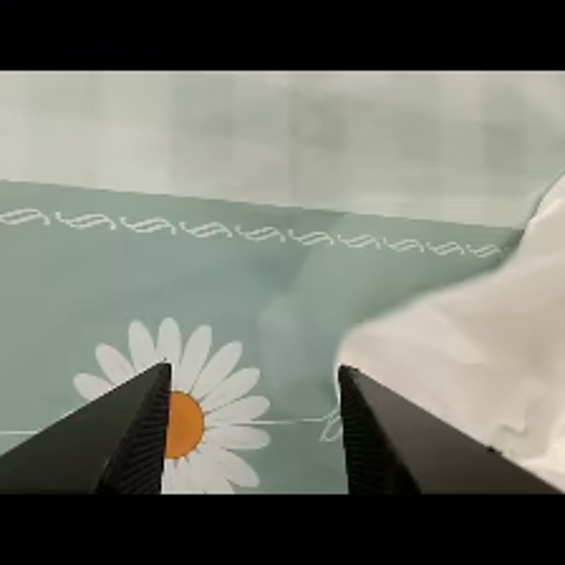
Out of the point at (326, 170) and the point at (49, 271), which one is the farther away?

the point at (326, 170)

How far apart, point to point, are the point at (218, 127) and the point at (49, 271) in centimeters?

13.2 centimetres

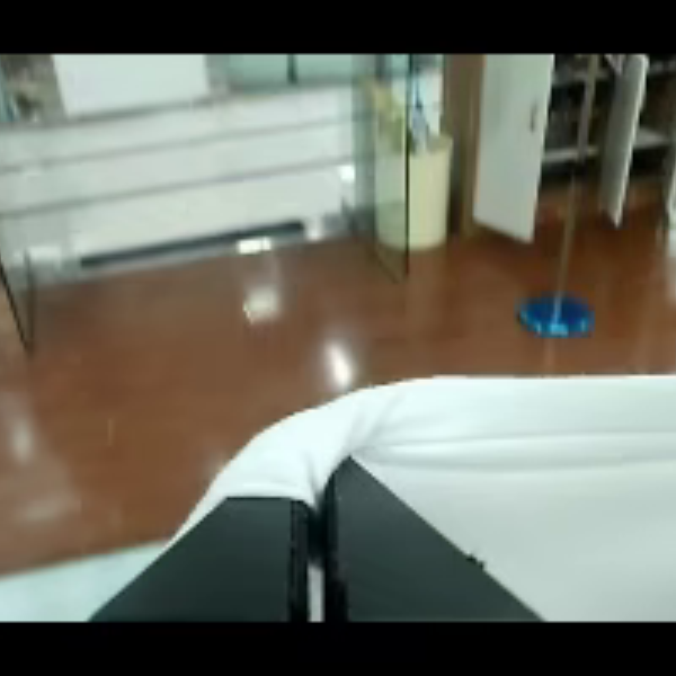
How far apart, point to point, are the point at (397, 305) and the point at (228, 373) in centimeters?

31.5 centimetres

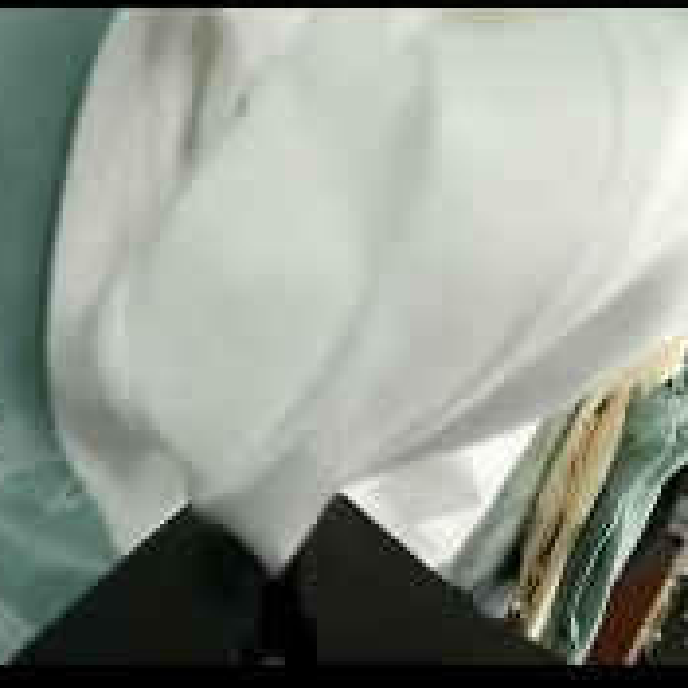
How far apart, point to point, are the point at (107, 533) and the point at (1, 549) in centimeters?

3.2 centimetres

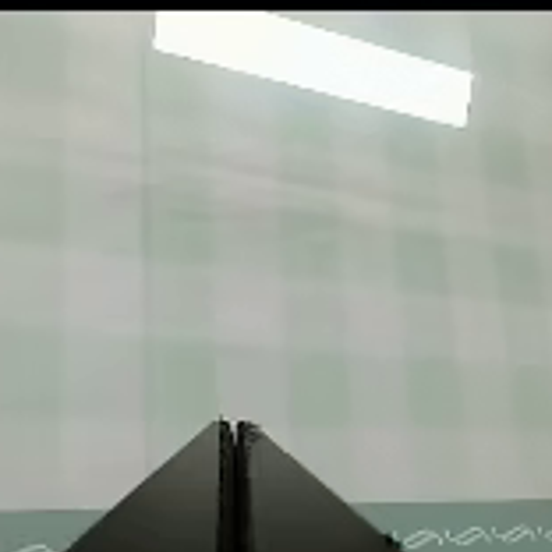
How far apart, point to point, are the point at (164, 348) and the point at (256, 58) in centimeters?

18.0 centimetres

